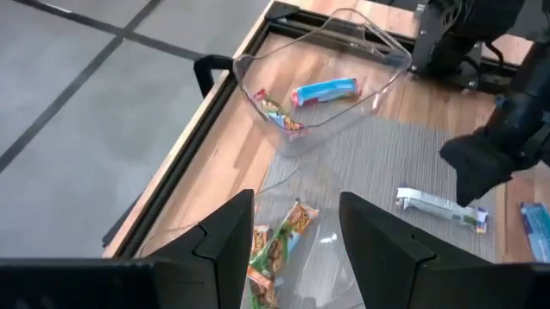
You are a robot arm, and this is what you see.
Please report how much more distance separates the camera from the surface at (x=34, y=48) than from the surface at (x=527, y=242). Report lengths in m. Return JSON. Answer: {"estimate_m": 1.53}
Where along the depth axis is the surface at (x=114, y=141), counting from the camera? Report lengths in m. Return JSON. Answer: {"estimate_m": 1.56}
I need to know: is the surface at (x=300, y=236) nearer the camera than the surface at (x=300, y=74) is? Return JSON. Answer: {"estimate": true}
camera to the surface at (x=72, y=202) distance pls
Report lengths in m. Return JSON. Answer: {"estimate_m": 1.39}
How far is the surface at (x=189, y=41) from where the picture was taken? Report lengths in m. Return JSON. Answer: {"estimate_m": 1.94}
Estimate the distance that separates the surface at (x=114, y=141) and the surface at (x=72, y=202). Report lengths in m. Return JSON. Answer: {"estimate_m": 0.37}
